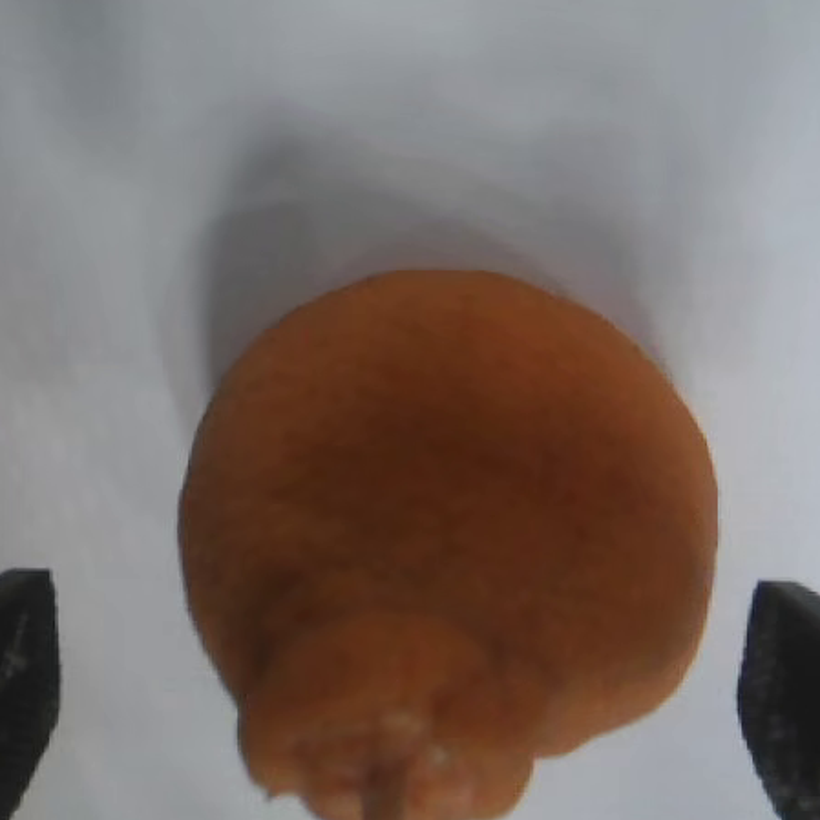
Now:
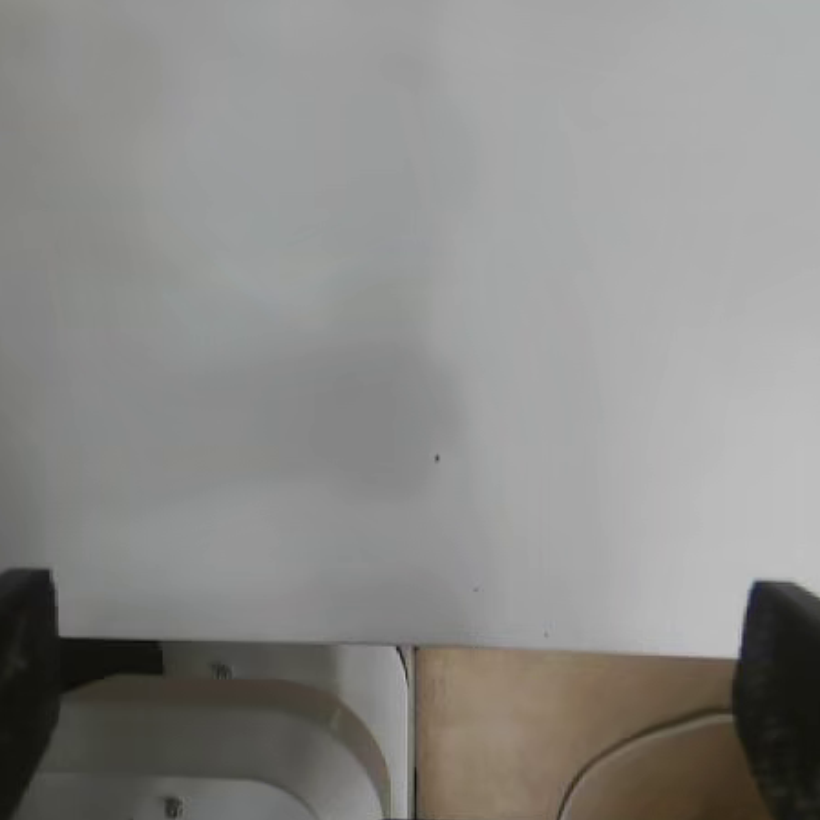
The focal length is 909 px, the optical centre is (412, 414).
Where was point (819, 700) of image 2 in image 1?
on the gripper
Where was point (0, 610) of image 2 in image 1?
on the gripper
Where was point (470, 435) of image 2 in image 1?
out of view
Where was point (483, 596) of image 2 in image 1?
out of view
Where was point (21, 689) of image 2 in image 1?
on the gripper
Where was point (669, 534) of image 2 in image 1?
out of view
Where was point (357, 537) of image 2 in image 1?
out of view
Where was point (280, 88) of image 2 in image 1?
out of view
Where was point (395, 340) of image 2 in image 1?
out of view
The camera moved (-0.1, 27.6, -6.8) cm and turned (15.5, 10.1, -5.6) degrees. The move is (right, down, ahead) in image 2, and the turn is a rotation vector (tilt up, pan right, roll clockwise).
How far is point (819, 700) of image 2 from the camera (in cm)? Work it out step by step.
Match in image 1: it moves with the camera, so can't triangulate
Depth by eye ≈ 10.0 cm
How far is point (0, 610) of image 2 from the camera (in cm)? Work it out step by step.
Match in image 1: it moves with the camera, so can't triangulate
Depth by eye ≈ 10.1 cm
